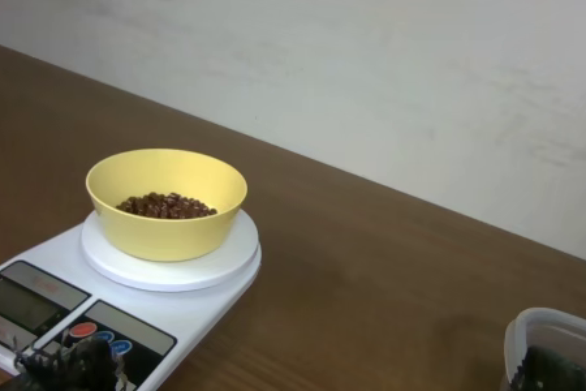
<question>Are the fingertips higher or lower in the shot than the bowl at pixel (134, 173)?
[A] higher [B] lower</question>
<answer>B</answer>
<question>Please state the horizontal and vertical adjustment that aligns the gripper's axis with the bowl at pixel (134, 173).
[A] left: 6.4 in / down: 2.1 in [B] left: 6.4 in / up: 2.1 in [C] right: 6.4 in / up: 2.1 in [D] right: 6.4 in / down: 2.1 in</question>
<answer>A</answer>
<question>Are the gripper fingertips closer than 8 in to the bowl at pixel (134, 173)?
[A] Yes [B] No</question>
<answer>B</answer>
